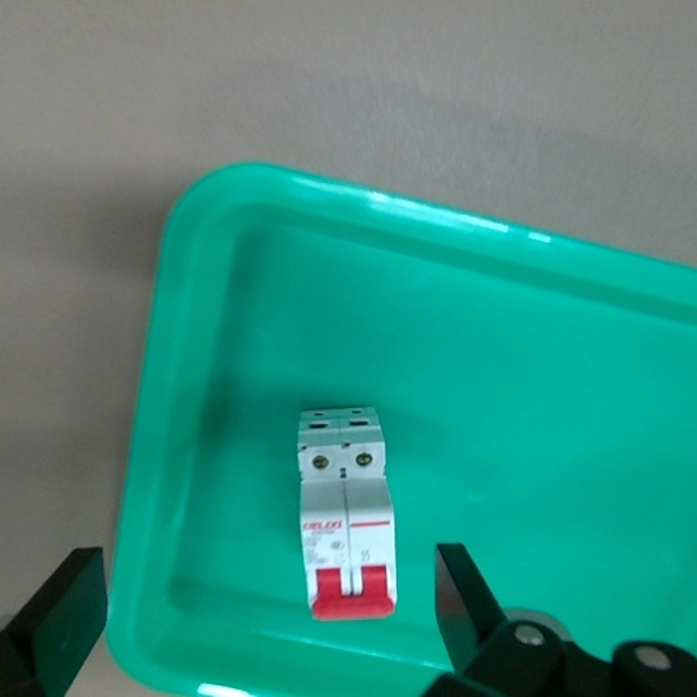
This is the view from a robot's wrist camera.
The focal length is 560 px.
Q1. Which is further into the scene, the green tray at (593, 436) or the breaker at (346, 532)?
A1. the green tray

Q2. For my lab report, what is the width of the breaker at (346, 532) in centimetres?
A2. 3.4 cm

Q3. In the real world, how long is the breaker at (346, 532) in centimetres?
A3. 8.8 cm

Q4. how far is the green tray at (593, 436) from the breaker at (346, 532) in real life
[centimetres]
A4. 13.7 cm

